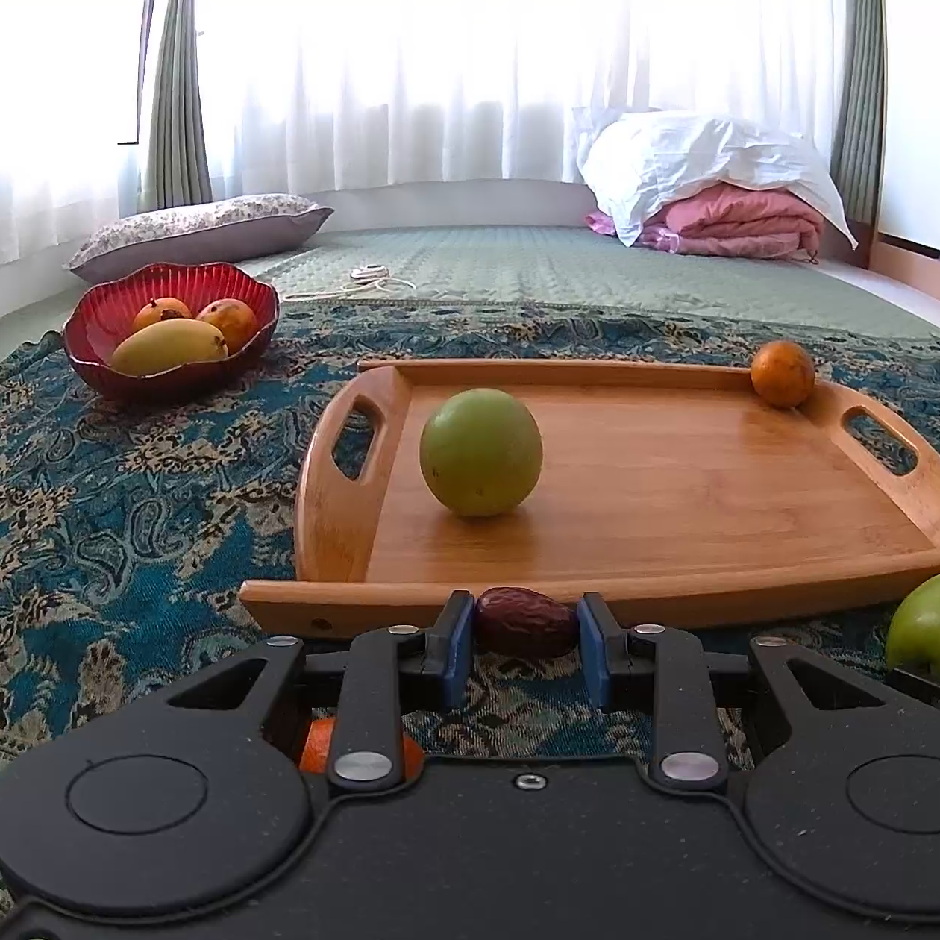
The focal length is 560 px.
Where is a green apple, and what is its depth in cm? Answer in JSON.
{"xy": [480, 442], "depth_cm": 24.2}
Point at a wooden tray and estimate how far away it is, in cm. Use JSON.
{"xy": [683, 500], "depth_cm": 29.1}
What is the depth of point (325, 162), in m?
1.467
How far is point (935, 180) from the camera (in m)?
1.108
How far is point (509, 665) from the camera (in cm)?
20.0
